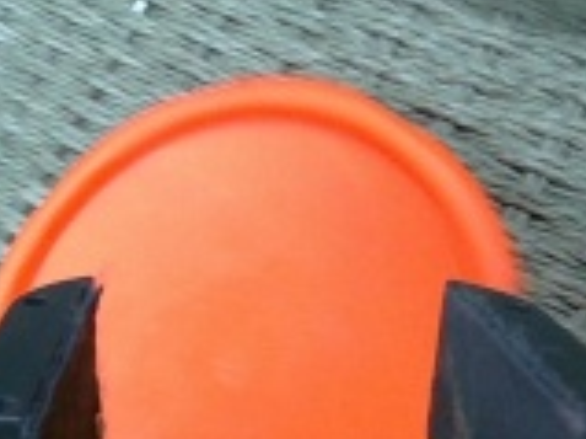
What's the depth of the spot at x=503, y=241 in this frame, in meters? 0.19m
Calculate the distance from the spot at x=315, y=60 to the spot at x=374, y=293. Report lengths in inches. 3in
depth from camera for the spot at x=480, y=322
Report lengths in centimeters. 9cm
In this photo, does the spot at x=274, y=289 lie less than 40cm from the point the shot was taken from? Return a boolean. true
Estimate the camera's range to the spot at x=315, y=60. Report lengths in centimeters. 24cm
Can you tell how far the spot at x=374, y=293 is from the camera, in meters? 0.20m
